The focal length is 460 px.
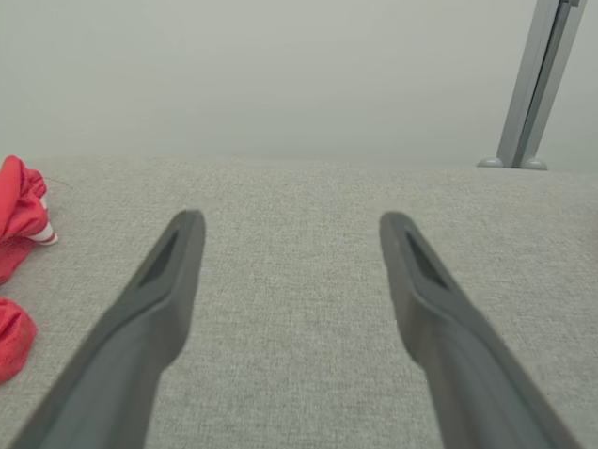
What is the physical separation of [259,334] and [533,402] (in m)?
0.187

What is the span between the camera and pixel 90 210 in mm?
346

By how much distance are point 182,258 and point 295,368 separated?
0.149 m

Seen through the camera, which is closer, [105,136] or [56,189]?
[56,189]

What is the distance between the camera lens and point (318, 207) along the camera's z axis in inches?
13.67

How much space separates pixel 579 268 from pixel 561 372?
0.090 metres

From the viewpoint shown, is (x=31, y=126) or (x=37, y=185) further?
(x=31, y=126)

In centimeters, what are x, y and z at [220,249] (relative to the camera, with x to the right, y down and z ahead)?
(-5.0, 1.7, 30.1)

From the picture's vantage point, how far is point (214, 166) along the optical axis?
0.417 m

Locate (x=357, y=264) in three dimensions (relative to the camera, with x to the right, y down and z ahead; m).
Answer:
(0.037, 0.025, 0.288)

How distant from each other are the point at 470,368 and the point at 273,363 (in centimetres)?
16.8

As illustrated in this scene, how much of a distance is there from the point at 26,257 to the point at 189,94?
1.509 ft

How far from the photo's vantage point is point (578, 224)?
0.328 meters

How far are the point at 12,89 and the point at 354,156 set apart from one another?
560mm

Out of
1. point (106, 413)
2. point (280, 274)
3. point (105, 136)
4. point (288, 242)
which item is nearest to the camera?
point (106, 413)

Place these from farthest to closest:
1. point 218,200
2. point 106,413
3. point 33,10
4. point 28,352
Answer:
point 33,10, point 218,200, point 28,352, point 106,413

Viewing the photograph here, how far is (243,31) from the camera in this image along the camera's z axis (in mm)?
640

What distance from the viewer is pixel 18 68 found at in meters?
0.703

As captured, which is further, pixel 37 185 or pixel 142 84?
pixel 142 84

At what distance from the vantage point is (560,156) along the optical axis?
708mm

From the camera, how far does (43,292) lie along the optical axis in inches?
10.67

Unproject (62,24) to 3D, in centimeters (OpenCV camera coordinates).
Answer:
(-34.7, -29.3, 65.8)

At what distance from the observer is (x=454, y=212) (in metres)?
0.341
